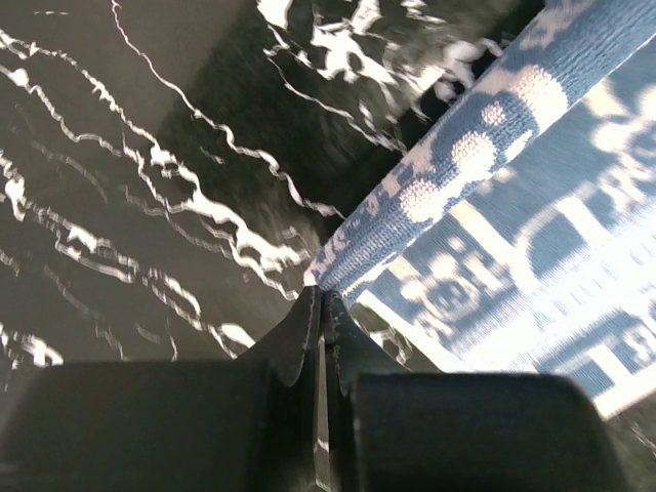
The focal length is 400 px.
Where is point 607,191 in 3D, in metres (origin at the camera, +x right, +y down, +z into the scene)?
(0.130, -0.027, 0.185)

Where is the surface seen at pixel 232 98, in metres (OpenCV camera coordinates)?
(-0.045, -0.069, 0.182)

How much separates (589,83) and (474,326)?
0.13 m

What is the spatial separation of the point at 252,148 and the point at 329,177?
0.04 metres

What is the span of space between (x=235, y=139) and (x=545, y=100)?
13.0 cm

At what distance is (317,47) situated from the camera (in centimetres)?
17.2

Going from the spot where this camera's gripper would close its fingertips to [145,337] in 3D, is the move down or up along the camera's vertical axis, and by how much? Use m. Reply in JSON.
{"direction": "down", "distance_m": 0.033}

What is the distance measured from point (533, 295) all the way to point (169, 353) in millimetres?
209

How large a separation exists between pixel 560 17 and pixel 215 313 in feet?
0.67

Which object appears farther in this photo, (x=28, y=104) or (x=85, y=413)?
(x=28, y=104)

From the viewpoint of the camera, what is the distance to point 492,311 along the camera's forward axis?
0.21m

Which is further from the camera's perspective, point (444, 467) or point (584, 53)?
point (584, 53)

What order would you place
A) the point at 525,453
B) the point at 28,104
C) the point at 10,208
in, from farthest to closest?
the point at 10,208 > the point at 28,104 > the point at 525,453

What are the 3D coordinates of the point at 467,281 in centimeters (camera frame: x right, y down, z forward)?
(7.3, 1.7, 21.0)

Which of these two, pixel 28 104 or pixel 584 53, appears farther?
pixel 28 104

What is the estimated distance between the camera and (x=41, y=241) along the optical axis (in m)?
0.21

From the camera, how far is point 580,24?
0.398ft

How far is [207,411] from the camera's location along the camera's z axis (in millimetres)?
44

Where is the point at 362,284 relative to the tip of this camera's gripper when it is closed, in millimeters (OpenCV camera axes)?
(15, -6, 8)

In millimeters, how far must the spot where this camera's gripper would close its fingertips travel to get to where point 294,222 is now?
66

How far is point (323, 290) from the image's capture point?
0.15 metres

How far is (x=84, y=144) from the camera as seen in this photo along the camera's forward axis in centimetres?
19.3

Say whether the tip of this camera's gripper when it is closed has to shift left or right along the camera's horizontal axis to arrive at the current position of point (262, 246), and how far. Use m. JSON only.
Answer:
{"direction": "left", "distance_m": 0.033}

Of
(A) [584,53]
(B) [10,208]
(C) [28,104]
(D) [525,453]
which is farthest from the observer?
(B) [10,208]

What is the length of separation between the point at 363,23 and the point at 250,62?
0.05 meters

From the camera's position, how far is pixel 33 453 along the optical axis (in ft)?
0.10

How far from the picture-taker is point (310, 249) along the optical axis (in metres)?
0.21
